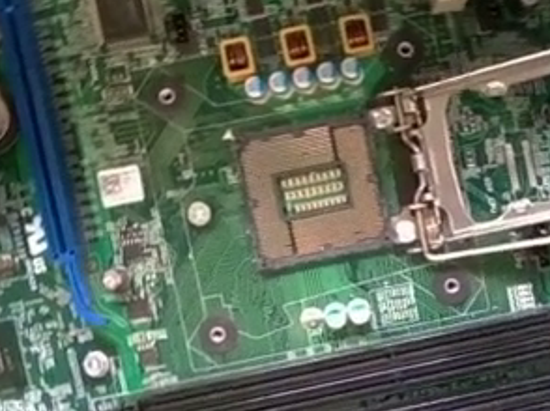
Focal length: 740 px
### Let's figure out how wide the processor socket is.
1.5in.

